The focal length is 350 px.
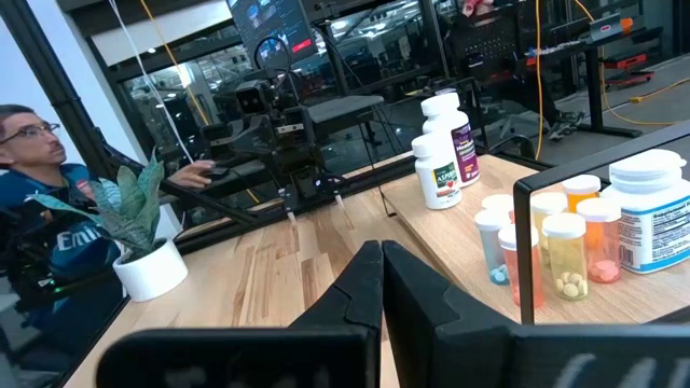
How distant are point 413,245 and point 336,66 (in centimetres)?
125.7

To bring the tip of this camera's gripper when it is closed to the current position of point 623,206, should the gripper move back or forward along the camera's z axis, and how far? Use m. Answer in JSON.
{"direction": "forward", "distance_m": 0.139}

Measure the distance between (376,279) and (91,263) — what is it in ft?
3.007

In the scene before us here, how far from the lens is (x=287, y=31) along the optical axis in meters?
1.111

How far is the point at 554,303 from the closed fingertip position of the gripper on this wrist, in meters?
0.224

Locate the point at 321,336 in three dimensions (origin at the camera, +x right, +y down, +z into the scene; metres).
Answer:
(-0.003, 0.014, 0.034)

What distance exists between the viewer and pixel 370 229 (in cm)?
58.1

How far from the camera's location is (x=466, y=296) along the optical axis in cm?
6.8

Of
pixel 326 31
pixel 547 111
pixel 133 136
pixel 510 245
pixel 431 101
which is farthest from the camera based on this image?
pixel 133 136

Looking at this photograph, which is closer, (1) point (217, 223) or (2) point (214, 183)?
(1) point (217, 223)

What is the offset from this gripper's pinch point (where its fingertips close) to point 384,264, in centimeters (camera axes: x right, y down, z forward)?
(-0.2, -0.1, -2.2)

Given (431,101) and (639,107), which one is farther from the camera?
(639,107)

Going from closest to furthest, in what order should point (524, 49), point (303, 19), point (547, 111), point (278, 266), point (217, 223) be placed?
1. point (278, 266)
2. point (217, 223)
3. point (303, 19)
4. point (524, 49)
5. point (547, 111)

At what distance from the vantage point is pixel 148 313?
54.0cm

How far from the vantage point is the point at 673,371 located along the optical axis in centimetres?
3.6

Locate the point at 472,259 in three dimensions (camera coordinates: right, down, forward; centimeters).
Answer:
(12.1, 6.4, 34.9)

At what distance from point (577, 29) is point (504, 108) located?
1.022 metres

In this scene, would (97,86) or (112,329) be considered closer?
(112,329)

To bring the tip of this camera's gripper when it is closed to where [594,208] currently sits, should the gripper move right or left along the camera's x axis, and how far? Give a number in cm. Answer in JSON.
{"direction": "right", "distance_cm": 16.8}

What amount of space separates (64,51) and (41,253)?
2872mm

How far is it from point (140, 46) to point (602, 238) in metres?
3.814

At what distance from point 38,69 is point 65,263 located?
0.398 metres

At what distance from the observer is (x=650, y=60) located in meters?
3.911

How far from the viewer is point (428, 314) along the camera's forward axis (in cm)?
6.1

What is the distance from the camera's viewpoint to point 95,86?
286.8cm

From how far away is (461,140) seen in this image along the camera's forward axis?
47.7 cm

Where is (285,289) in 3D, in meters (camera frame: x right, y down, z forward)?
(-0.092, 0.130, 0.482)
